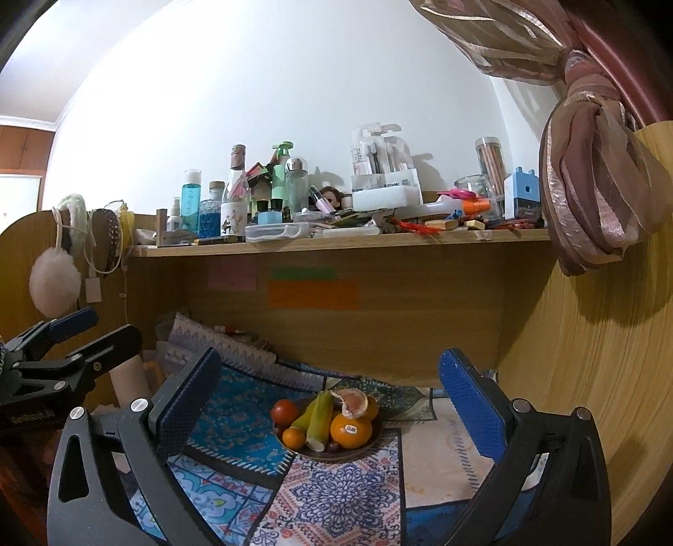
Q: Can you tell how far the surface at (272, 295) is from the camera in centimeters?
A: 58.1
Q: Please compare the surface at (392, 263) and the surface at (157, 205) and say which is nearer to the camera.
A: surface at (392, 263)
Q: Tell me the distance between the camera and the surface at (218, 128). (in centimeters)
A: 58.5
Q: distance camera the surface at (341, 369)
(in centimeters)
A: 56.1
